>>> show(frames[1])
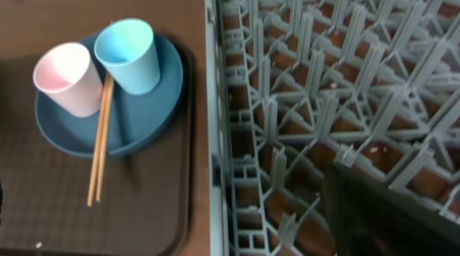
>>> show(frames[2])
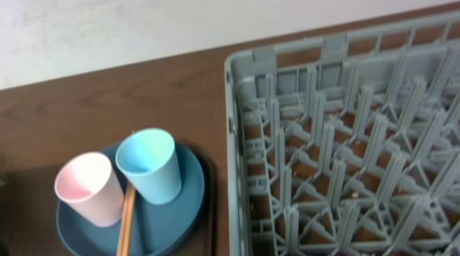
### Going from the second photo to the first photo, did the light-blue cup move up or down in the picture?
Up

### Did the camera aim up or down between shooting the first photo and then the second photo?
Up

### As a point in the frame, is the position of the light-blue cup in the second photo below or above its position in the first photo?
Below

